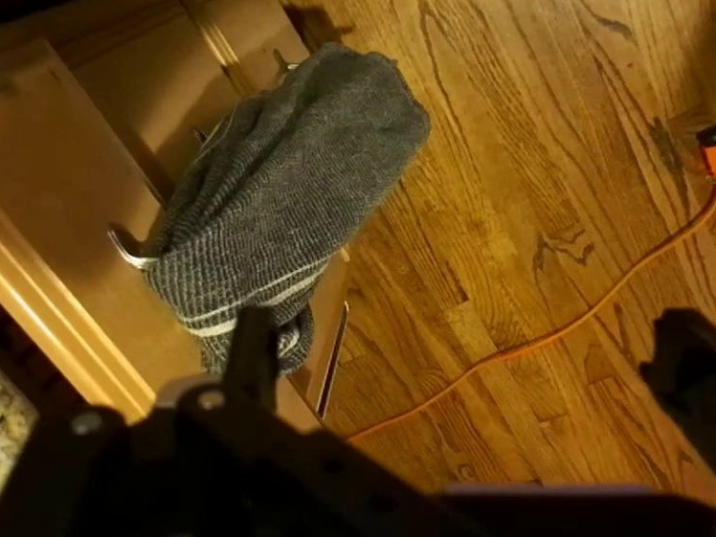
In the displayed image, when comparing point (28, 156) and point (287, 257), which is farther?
point (287, 257)

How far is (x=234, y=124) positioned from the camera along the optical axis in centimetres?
53.3

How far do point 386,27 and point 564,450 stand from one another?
896 mm

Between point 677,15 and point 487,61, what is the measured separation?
0.269 metres

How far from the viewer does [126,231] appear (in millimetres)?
373

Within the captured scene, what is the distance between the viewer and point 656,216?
116.8cm

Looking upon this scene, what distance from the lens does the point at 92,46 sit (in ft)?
1.608

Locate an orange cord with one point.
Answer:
(534, 346)

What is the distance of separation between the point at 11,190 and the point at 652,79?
0.993 metres

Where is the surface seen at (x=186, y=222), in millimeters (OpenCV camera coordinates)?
(-97, -26, 394)

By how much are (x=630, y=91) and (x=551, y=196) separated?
0.198 m

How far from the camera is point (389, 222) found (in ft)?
4.034

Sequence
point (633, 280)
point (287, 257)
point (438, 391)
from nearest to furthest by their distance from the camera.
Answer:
1. point (287, 257)
2. point (633, 280)
3. point (438, 391)

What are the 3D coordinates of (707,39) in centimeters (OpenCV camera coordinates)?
(50.3, -33.0, 103.2)

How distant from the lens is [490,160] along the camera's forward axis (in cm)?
115.3

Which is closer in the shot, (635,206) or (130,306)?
(130,306)

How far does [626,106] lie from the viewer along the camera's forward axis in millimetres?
1090

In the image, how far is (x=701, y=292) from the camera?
4.018 feet
